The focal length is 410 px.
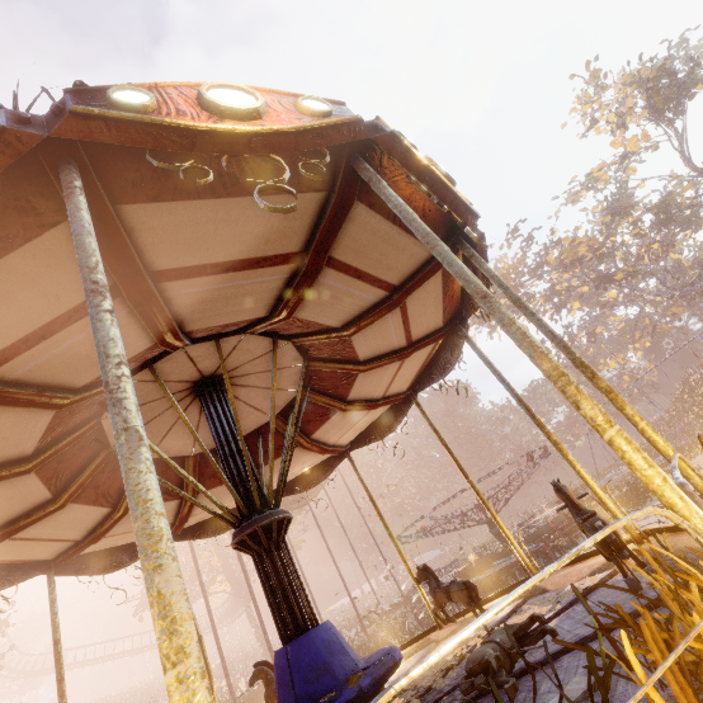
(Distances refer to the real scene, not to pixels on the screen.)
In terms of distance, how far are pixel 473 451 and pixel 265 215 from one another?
80.9 metres

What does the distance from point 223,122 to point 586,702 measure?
12.6 feet

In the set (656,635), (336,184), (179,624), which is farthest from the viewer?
(336,184)

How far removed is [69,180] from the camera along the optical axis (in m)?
2.04

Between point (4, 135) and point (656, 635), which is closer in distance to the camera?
point (656, 635)

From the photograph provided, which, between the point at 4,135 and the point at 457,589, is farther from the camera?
the point at 457,589

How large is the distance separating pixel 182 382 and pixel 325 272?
8.64ft

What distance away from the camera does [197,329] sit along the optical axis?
12.0 ft

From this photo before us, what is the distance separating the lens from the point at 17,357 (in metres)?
2.85

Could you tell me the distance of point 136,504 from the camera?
119 cm

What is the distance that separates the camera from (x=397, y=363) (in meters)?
6.23

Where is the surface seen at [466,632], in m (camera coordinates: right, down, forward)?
(0.33, 0.80, 1.19)

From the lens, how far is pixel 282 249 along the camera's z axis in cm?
336

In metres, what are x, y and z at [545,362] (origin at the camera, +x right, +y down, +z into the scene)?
(0.97, 0.05, 2.11)

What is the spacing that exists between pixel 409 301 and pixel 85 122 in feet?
12.1

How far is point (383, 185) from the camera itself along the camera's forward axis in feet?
9.40

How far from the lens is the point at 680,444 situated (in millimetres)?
34093

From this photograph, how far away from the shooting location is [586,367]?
3695 millimetres

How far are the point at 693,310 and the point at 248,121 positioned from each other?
77.4 metres

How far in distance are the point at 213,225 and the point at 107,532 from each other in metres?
5.23

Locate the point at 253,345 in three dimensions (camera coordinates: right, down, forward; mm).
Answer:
(-1235, -77, 5010)

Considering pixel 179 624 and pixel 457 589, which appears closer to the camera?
pixel 179 624

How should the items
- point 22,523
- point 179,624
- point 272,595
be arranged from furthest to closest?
point 22,523 → point 272,595 → point 179,624
